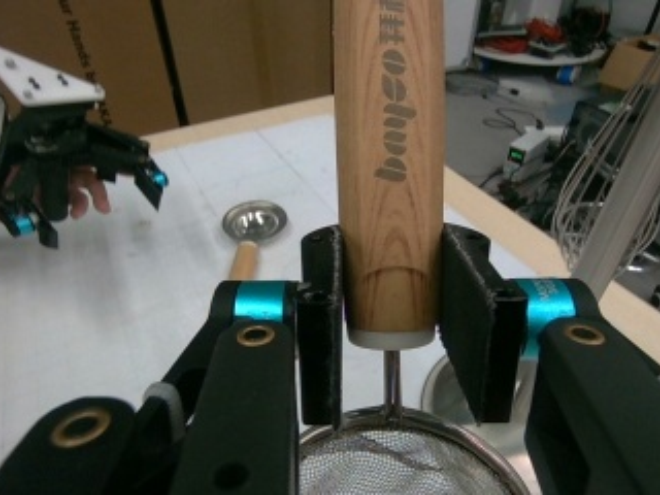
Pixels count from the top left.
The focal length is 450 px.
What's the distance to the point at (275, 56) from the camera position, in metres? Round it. approximately 2.10 metres
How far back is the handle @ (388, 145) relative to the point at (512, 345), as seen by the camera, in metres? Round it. approximately 0.02 metres
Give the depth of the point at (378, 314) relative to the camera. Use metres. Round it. approximately 0.10 metres
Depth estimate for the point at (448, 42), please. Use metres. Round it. approximately 2.54 metres
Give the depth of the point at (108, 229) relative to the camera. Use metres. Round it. approximately 0.53 metres
